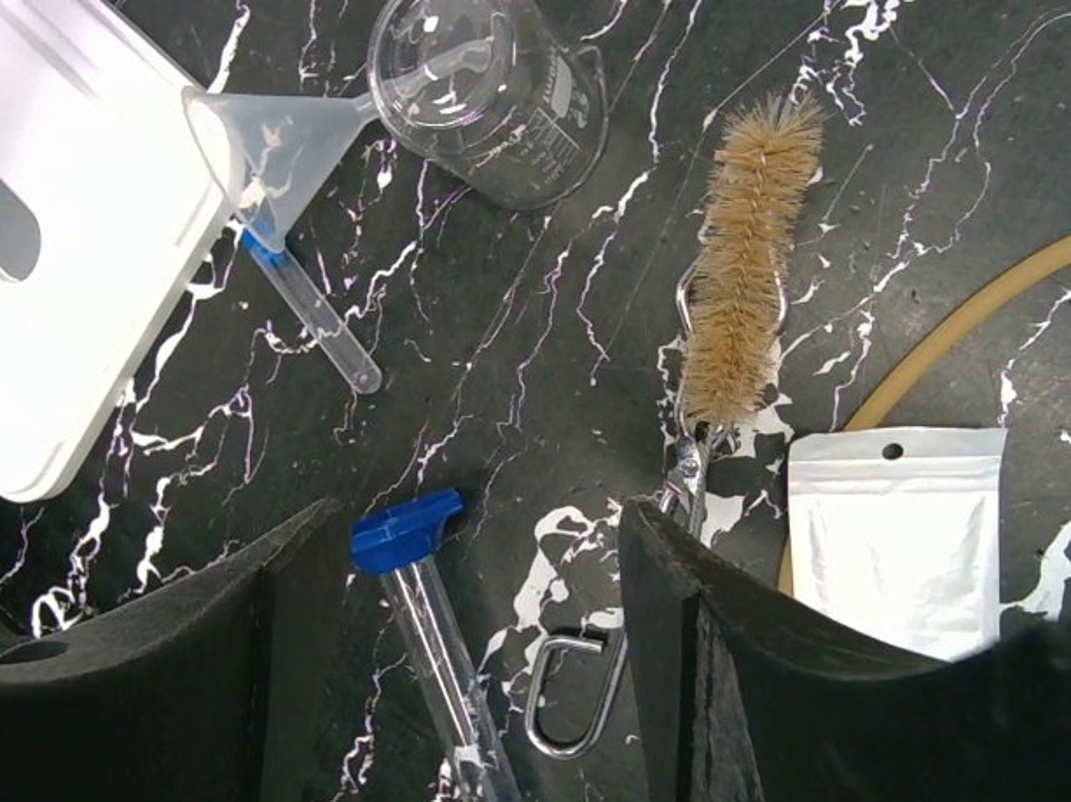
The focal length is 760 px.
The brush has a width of 26 mm.
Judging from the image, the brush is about 108 mm long.
